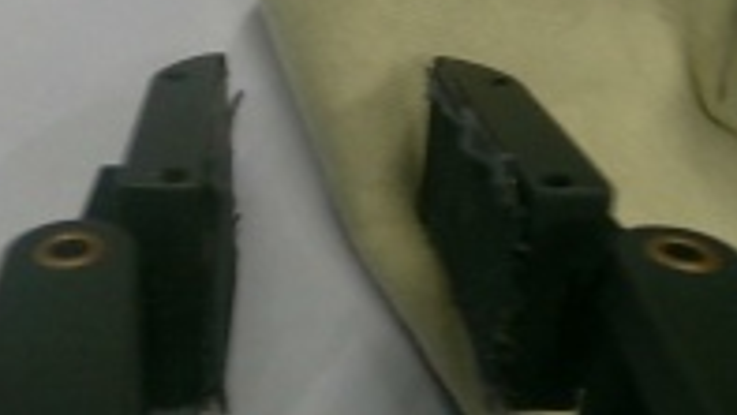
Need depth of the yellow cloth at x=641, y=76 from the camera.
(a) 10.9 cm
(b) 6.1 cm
(a) 10.9 cm

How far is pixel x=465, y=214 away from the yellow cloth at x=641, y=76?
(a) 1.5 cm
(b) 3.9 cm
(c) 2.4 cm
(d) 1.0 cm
(b) 3.9 cm

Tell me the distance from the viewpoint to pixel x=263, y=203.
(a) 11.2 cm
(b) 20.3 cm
(a) 11.2 cm

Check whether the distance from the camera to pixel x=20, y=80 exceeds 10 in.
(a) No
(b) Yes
(a) No

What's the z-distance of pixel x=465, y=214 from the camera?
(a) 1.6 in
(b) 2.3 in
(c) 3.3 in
(c) 3.3 in

